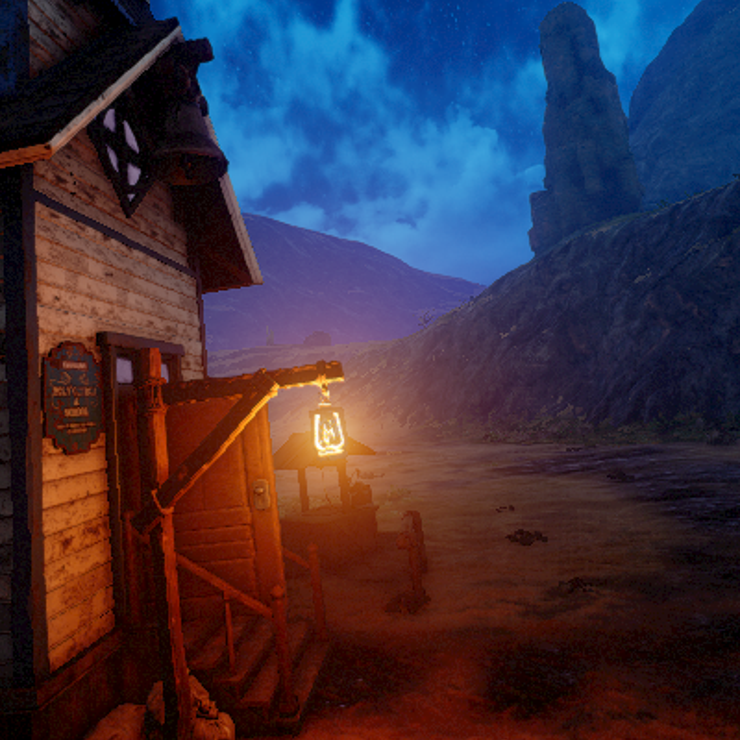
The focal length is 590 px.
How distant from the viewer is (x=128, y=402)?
6083 millimetres

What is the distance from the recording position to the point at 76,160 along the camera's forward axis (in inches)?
233

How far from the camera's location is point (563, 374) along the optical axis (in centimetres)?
3752

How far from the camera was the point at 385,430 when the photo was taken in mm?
43172

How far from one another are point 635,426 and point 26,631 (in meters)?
26.4

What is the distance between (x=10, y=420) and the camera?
4.79 m

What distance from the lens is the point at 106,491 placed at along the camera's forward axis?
19.3 ft

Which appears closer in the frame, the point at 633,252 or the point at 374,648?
the point at 374,648

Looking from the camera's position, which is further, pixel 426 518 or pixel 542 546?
pixel 426 518

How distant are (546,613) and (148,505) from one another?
5.28m

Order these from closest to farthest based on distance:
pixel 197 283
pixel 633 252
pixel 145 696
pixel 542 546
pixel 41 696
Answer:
pixel 41 696
pixel 145 696
pixel 197 283
pixel 542 546
pixel 633 252

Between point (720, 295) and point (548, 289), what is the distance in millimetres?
17118

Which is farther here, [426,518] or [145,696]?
[426,518]

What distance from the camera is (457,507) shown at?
14921mm

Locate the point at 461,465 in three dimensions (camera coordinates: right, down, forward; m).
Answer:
(3.41, 3.43, 23.25)

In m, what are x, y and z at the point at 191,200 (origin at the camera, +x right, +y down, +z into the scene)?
(-2.69, -2.56, 8.52)

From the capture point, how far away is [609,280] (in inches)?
1630

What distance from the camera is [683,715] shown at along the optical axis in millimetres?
5261

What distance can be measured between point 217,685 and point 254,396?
2.93 meters

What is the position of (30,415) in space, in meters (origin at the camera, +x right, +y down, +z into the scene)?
(-2.79, 0.35, 4.81)

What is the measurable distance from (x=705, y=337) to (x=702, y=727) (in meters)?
27.1

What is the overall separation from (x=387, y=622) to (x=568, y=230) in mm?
58196

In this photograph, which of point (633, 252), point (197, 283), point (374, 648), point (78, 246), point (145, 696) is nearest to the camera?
point (78, 246)
